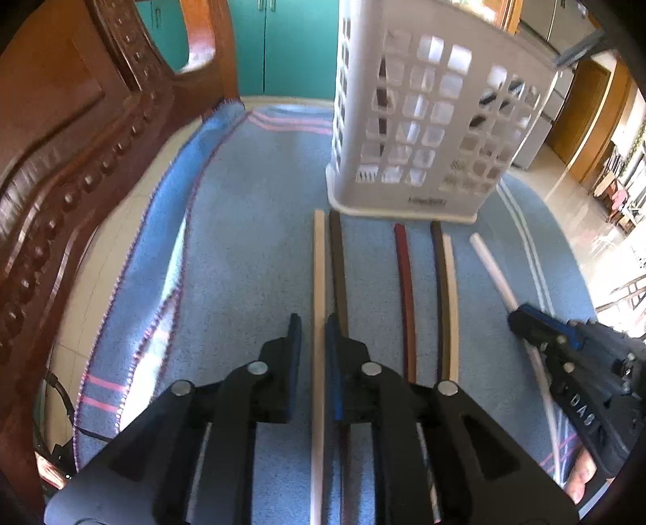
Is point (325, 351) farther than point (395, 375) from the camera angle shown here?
Yes

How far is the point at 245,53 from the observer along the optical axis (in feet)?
3.143

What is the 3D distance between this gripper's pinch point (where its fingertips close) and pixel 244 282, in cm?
4.4

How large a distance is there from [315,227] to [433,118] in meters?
0.103

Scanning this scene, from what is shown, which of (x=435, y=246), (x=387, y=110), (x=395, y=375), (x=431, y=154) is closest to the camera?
(x=395, y=375)

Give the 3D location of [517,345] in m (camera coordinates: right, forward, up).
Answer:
(0.145, 0.123, -0.060)

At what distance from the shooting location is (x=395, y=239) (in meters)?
0.167

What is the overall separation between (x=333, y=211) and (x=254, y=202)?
0.057 m

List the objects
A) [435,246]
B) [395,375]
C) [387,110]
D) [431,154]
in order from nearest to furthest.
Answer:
[395,375] < [387,110] < [431,154] < [435,246]

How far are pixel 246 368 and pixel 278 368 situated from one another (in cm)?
1.2

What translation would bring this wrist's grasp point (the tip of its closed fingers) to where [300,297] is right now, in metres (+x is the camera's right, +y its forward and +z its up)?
(-0.006, 0.006, 0.015)

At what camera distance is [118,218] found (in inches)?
27.89

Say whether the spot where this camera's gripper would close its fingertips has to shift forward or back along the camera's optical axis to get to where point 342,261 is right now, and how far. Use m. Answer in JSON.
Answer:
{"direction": "forward", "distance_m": 0.022}

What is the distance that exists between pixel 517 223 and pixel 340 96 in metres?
0.206

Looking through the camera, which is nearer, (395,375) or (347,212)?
(395,375)

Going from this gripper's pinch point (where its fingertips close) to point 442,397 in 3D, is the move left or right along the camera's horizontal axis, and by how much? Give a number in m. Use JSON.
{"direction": "right", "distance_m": 0.041}

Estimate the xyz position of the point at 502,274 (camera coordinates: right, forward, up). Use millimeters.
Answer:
(152, 155, -11)

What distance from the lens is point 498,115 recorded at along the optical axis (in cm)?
9.9

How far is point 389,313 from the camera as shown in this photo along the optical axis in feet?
0.447

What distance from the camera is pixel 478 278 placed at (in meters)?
0.152

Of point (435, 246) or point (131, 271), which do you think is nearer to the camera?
point (131, 271)

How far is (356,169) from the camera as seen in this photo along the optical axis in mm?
147

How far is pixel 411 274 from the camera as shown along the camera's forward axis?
5.99 inches

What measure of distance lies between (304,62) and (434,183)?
4.427 ft

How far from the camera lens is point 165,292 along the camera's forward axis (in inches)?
4.74

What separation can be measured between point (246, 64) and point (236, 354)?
4.854ft

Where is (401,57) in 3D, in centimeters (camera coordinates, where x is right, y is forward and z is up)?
(4.3, 8.3, 9.6)
